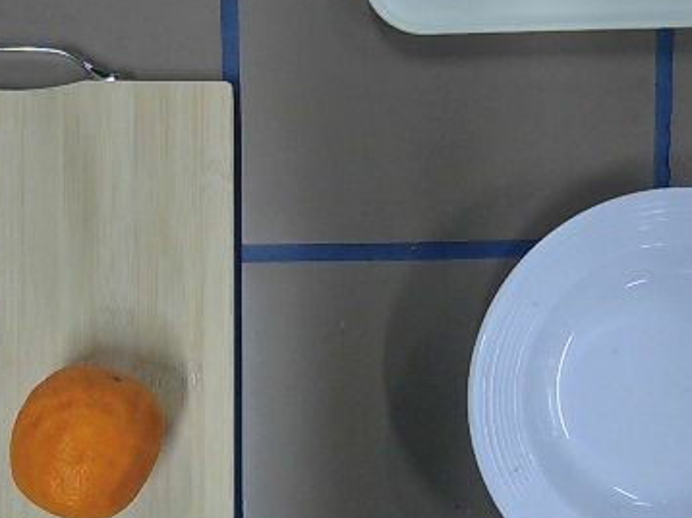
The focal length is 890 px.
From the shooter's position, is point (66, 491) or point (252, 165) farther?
point (252, 165)

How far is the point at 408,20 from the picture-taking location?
0.489 m

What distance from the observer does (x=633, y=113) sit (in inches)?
19.97

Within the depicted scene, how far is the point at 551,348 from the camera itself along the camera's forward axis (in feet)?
1.635

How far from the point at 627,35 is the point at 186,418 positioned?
324 mm

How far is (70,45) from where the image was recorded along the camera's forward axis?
1.578ft

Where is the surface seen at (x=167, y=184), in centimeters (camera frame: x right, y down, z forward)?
(-9.8, -4.1, 48.4)

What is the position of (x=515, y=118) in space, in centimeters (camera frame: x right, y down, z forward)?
(9.4, -7.8, 50.2)

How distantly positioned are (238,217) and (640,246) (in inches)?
8.56

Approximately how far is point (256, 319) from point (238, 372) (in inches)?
1.23

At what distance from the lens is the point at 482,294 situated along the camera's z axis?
1.675 feet

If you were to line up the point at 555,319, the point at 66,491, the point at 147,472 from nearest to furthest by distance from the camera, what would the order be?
the point at 66,491
the point at 147,472
the point at 555,319

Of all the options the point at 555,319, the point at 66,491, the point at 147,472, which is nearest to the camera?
the point at 66,491

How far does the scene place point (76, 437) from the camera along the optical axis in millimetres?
428

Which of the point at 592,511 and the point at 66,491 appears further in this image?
the point at 592,511

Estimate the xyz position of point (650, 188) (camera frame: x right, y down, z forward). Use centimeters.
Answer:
(17.0, -4.0, 51.2)

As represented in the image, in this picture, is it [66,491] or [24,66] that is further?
[24,66]

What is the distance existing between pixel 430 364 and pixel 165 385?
149mm

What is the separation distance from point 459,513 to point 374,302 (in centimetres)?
13.1

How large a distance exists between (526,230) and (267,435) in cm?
18.6

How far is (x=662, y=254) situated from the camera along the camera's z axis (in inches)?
19.36

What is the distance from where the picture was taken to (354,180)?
0.499 m

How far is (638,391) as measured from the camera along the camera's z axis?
0.514 meters
